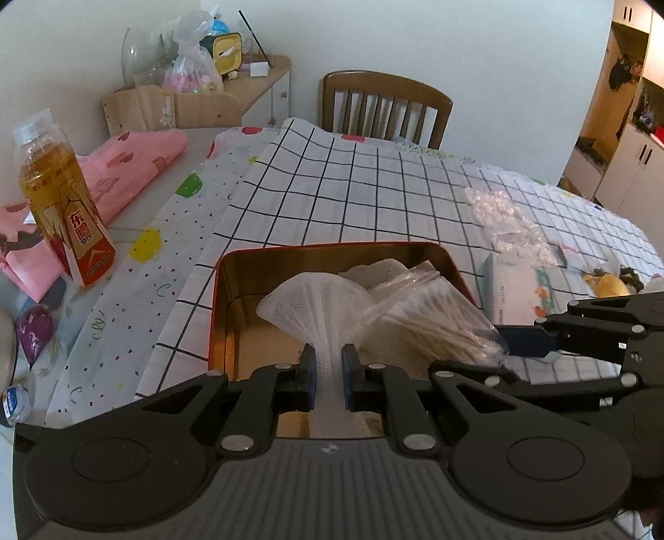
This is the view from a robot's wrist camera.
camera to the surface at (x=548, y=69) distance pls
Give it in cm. It's 79.5 centimeters away.
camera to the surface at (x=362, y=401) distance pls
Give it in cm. It's 9.4 centimeters away.
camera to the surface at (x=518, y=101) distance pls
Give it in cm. It's 93.3 centimeters away.
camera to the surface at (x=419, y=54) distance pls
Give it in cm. It's 87.8 centimeters away.
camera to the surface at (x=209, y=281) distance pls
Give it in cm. It's 27.9 centimeters away.
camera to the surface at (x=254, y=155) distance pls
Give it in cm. It's 44.9 centimeters away.
